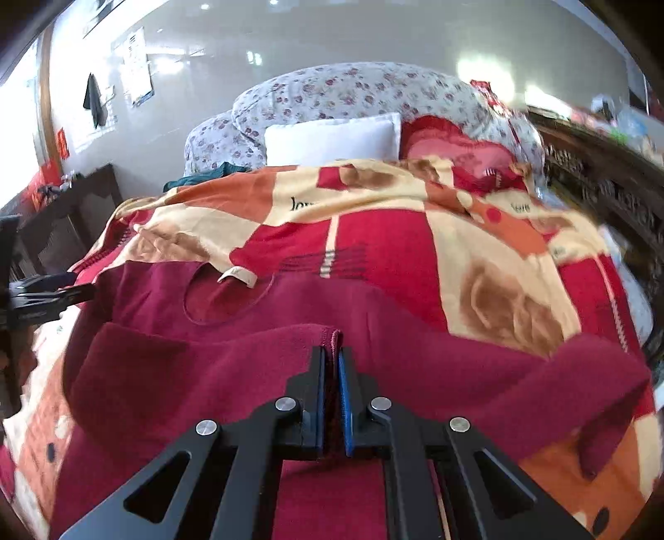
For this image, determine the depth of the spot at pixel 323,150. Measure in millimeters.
about 615 millimeters
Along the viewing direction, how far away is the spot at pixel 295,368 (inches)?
about 5.6 inches
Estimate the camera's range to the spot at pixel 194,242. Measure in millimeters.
about 334 millimeters
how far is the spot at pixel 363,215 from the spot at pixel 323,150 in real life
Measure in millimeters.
about 395 millimeters
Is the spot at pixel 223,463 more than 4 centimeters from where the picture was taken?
yes
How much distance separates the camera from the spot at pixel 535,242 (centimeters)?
about 29.2 centimeters
